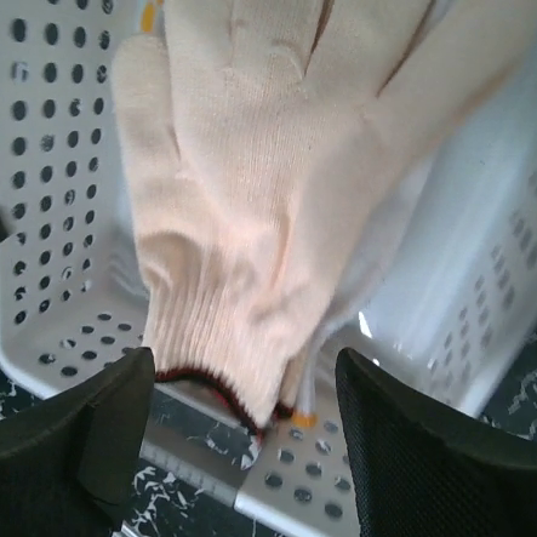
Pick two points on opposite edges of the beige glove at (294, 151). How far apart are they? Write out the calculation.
True size ≈ 14.1 cm
Opposite edges: (126, 42), (405, 223)
Size in pixels = √((405 − 126)² + (223 − 42)²) = 333 px
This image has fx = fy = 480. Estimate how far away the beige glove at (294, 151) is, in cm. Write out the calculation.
Depth = focal length × true size / size in pixels = 480 × 14.1 / 333 = 20.3 cm
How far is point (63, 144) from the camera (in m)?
0.22
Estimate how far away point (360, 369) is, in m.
0.12
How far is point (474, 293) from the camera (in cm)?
19.2
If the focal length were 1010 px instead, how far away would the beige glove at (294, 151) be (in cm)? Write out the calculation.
Depth = focal length × true size / size in pixels = 1010 × 14.1 / 333 = 42.8 cm
